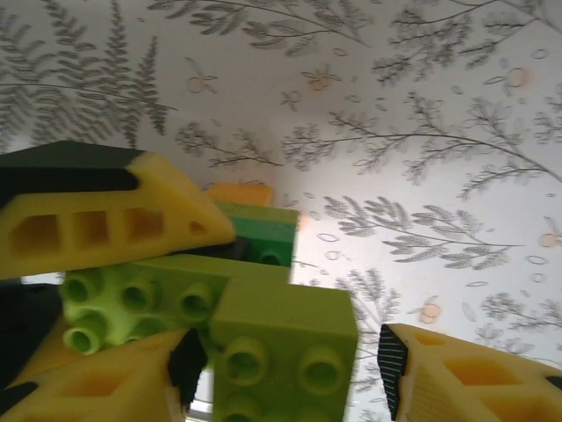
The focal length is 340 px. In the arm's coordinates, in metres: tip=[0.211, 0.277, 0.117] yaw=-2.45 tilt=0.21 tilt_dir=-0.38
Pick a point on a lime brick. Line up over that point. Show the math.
Lime brick: pixel (283, 347)
Where the gripper would land: (287, 341)
Gap right in the image ~ 0.001 m
Gap up in the image ~ 0.012 m
Image right, in the arm's axes = (cos(yaw), sin(yaw)) = (cos(-2.45), sin(-2.45)) = (-0.770, -0.638)
Image up, in the arm's axes = (-sin(yaw), cos(yaw)) = (0.638, -0.770)
Move = gap right * image right + gap up * image up = 0.001 * (-0.770, -0.638) + 0.012 * (0.638, -0.770) = (0.007, -0.010) m
New position = tip + move = (0.211, 0.277) + (0.007, -0.010) = (0.218, 0.267) m
Length of the move = sqrt(0.007**2 + (-0.010)**2) = 0.012 m
Lined up before the move (within 0.02 m)? 0.012 < 0.02, so yes
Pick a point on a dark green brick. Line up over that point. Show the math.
Dark green brick: pixel (263, 237)
Where the gripper would land: (287, 341)
Gap right in the image ~ -0.010 m
Gap up in the image ~ 0.020 m
Image right, in the arm's axes = (cos(yaw), sin(yaw)) = (cos(-2.45), sin(-2.45)) = (-0.770, -0.638)
Image up, in the arm's axes = (-sin(yaw), cos(yaw)) = (0.638, -0.770)
Move = gap right * image right + gap up * image up = -0.010 * (-0.770, -0.638) + 0.020 * (0.638, -0.770) = (0.020, -0.009) m
New position = tip + move = (0.211, 0.277) + (0.020, -0.009) = (0.231, 0.268) m
Length of the move = sqrt(0.020**2 + (-0.009)**2) = 0.022 m
Lined up before the move (within 0.02 m)? 0.022 >= 0.02, so no
